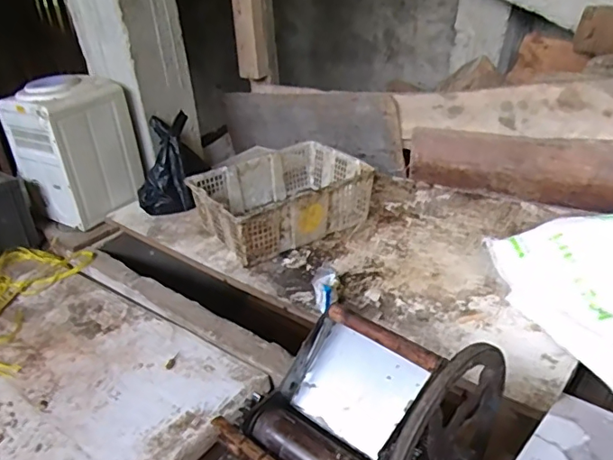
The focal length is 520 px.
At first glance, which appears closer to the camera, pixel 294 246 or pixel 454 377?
pixel 454 377

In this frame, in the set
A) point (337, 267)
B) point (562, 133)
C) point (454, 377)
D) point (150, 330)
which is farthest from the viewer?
point (562, 133)

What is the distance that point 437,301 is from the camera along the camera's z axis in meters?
1.221

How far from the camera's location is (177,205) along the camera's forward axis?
1.692 meters

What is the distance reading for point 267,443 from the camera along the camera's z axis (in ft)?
2.105

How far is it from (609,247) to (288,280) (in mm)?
687

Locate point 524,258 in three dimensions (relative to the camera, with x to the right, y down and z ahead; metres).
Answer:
(0.456, 0.062, 1.142)

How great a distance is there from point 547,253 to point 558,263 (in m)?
0.029

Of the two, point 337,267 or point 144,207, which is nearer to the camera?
point 337,267

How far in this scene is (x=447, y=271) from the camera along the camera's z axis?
4.342 ft

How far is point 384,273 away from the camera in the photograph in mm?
1328

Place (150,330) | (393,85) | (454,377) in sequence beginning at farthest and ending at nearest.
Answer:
(393,85) > (150,330) > (454,377)

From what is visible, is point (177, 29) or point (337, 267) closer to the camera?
point (337, 267)

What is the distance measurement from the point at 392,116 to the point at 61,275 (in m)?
1.167

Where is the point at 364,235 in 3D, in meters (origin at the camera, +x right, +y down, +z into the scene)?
(0.163, 0.018, 1.504)

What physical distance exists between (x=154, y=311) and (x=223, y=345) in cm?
25.7

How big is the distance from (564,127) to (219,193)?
3.292ft

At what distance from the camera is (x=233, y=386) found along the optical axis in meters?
1.038

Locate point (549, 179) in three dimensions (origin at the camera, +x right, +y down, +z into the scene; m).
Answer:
(0.695, -0.141, 1.582)

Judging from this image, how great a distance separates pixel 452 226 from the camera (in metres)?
1.509

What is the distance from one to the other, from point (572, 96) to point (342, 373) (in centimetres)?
115.5

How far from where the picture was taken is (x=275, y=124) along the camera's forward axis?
208.2cm

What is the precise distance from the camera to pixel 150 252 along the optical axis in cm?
173.1
